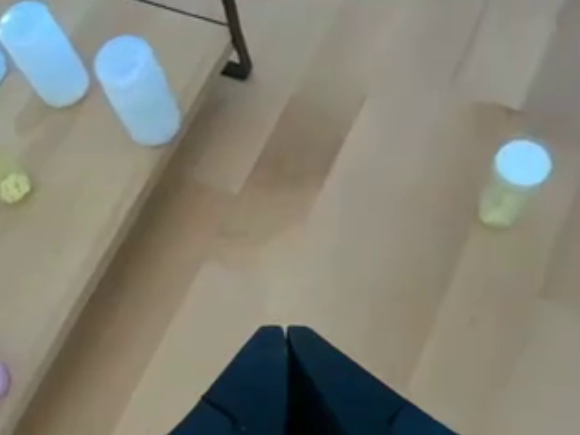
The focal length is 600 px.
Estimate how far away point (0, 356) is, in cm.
32.7
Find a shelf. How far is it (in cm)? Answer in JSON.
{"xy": [96, 212], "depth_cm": 34.8}
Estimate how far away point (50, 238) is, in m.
0.347
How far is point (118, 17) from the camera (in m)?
0.395
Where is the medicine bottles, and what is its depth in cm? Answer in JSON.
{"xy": [50, 56], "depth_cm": 34.0}
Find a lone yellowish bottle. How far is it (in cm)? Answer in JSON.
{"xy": [516, 181], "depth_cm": 29.8}
